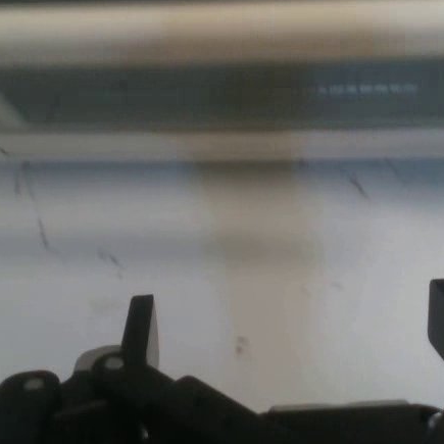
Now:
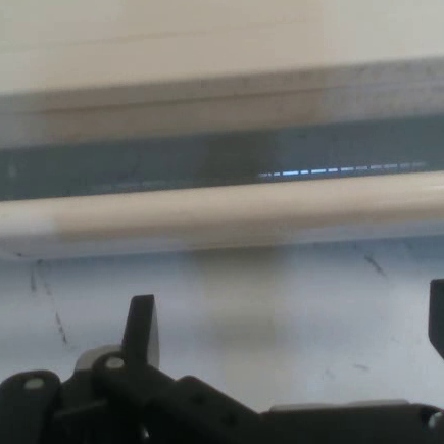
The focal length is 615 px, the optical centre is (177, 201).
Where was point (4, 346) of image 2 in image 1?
out of view
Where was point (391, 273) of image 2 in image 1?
[375, 195]
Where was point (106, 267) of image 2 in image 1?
[91, 176]
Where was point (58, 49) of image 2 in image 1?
out of view
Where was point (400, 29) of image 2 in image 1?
out of view
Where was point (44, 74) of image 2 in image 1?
out of view
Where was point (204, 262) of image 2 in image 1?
[189, 177]
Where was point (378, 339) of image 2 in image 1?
[356, 258]
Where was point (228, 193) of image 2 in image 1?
[192, 13]
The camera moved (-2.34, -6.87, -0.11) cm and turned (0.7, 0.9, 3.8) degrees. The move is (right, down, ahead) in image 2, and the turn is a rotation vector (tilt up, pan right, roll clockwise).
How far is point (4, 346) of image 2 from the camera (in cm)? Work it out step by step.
In image 1: out of view, so can't triangulate
Depth ≈ 53.7 cm
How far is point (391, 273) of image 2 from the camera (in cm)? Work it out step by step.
In image 1: (375, 195)
Lens distortion: small
Without the rotation = (375, 195) rotated by (-0.7, -0.9, -3.8) degrees = (364, 190)
Parallax in y = 190 − 273 = -83 px
Pixels from centre = 190 − 201 = -11 px
Depth = (focal length × move down − pixels from centre × move ahead) / parallax = (615 × (-6.87) − (-11) × (-0.11)) / (-83) = (-4225.05 − 1.21) / (-83) = -4226.26 / (-83) = 50.9 cm
